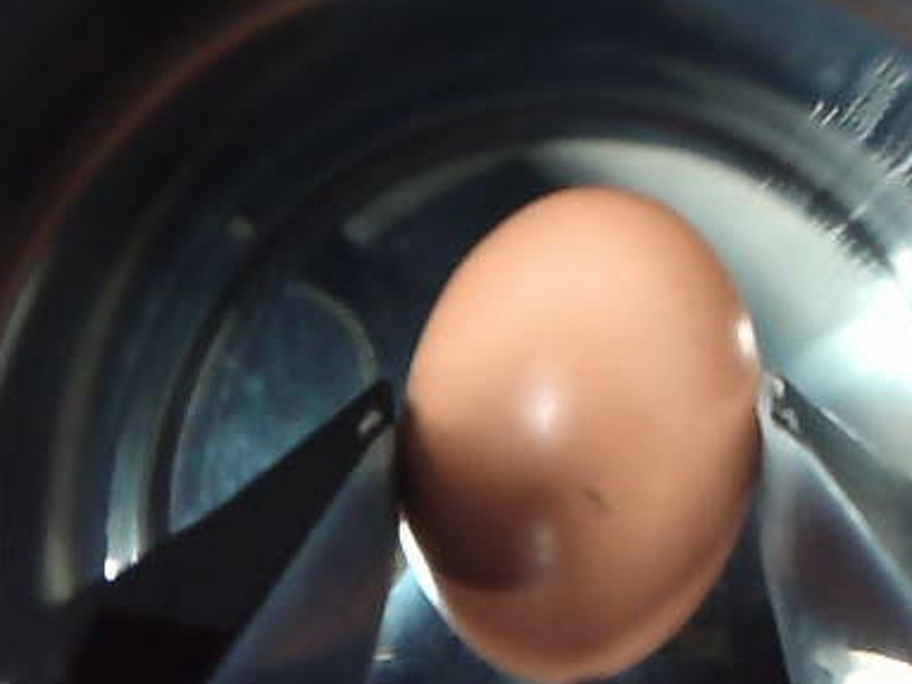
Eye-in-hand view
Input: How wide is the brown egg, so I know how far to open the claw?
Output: 3.9 cm.
